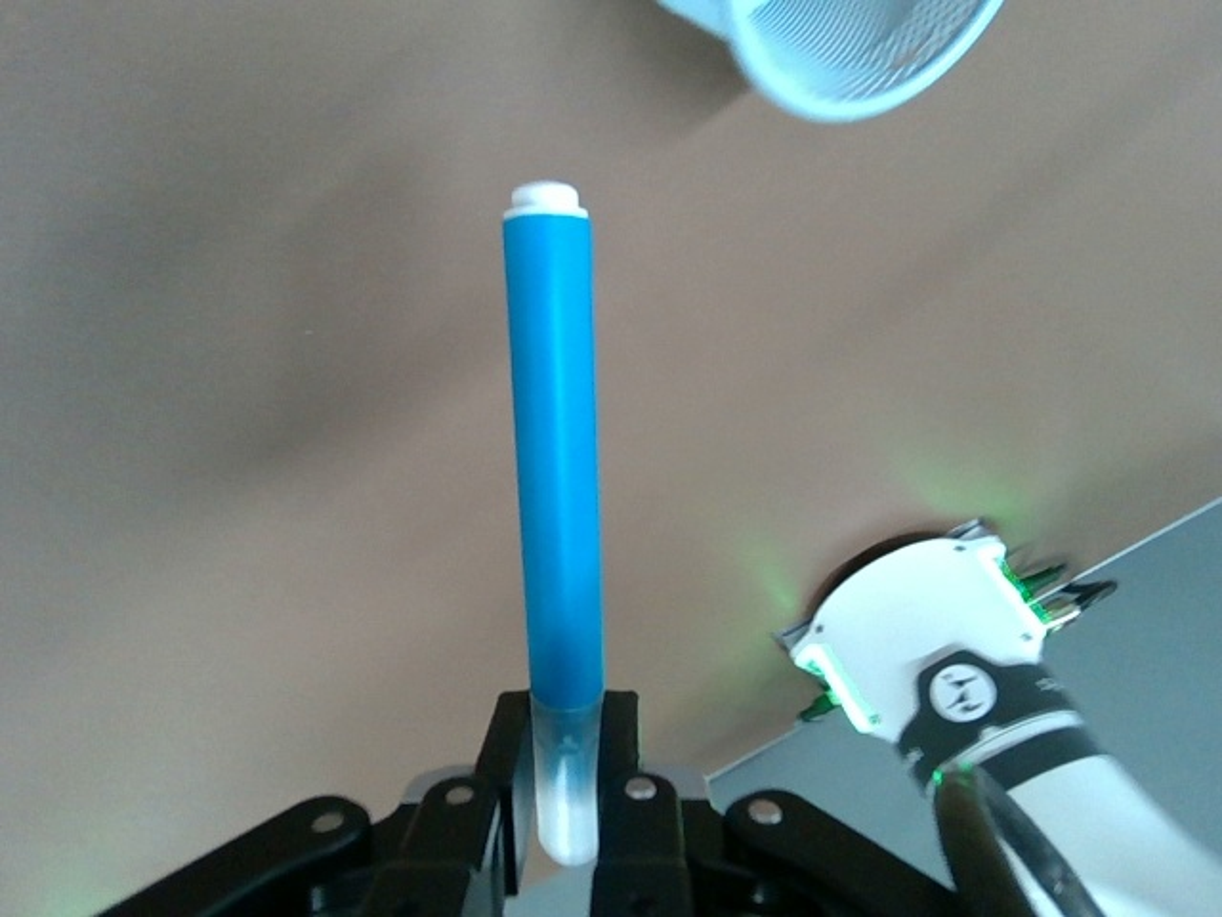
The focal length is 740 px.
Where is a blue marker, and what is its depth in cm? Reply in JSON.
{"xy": [548, 262], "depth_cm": 12.2}
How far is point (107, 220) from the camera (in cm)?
25.9
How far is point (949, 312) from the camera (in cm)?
41.2
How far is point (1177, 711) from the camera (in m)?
0.631
